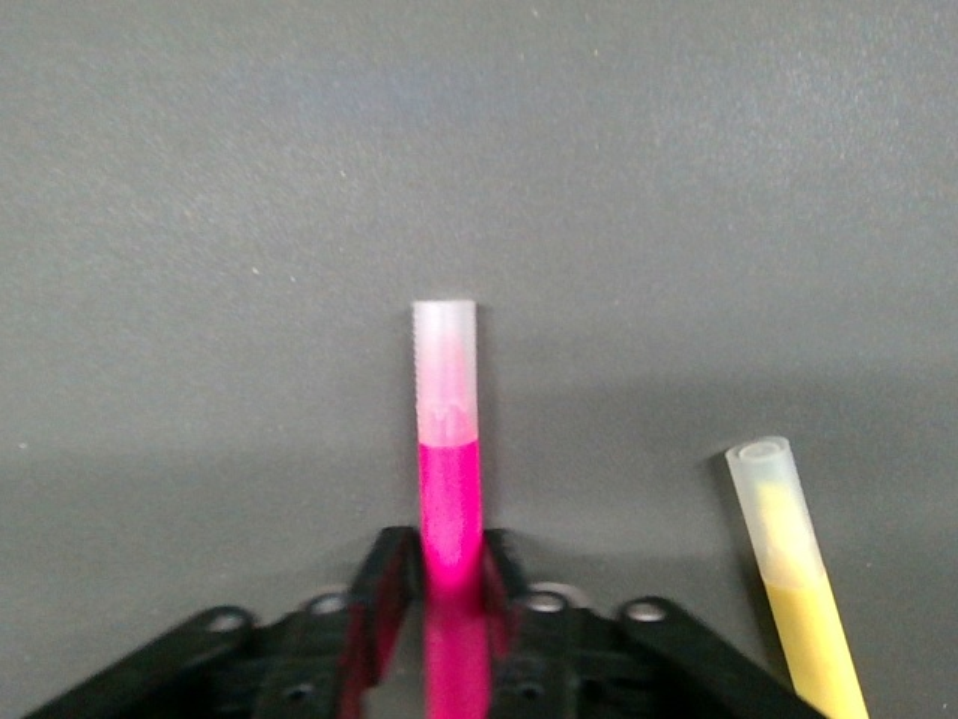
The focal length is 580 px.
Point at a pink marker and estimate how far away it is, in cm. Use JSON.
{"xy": [446, 408], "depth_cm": 14.1}
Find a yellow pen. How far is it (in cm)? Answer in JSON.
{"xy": [764, 463], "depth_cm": 14.1}
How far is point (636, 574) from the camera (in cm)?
15.3
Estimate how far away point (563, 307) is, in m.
0.146
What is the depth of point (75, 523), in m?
0.157
